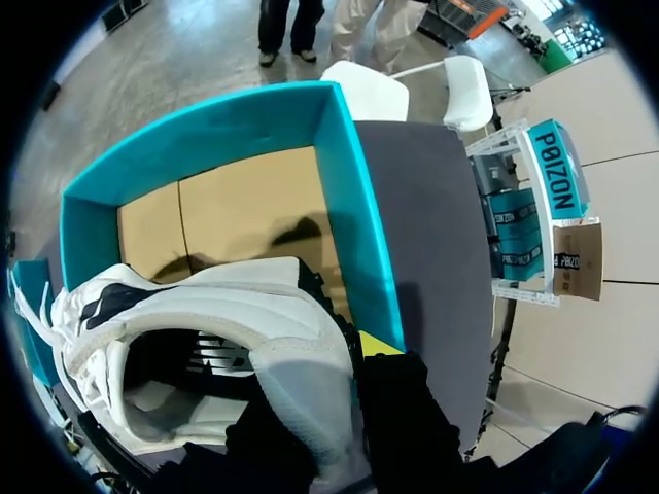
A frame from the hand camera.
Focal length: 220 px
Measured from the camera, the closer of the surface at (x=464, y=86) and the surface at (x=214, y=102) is the surface at (x=214, y=102).
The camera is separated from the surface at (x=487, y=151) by 91.1cm.
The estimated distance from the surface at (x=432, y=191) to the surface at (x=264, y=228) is 28.2cm.
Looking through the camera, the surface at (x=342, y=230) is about 25.0cm away.
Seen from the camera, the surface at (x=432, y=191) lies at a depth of 34.7cm.
